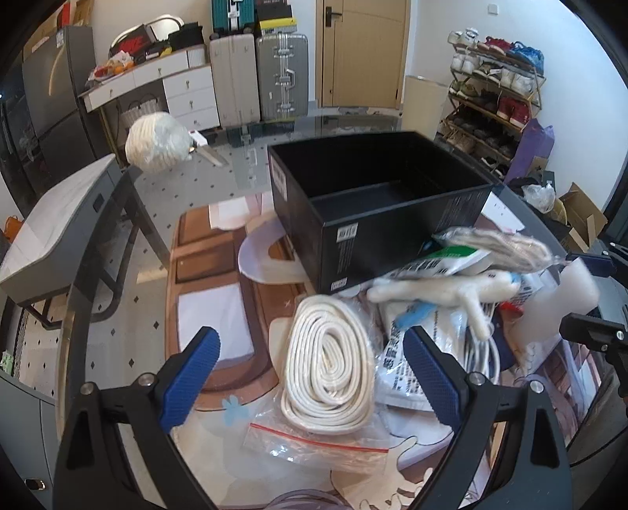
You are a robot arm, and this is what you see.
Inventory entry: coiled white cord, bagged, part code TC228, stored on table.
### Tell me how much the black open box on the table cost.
The photo can't show what the box cost, so I can't tell.

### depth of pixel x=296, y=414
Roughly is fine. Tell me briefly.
Close to 0.12 m.

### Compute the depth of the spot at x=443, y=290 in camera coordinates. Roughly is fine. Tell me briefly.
About 0.13 m from the camera.

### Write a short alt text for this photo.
A gripper reaches toward a cluttered table with a bagged coil of white cord and an open black box, in a room with suitcases and a shoe rack.

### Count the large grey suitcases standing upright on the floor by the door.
Two

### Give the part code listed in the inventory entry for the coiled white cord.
TC228

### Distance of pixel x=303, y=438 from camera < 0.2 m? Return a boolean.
True

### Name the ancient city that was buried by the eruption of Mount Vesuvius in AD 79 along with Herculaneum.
Pompeii

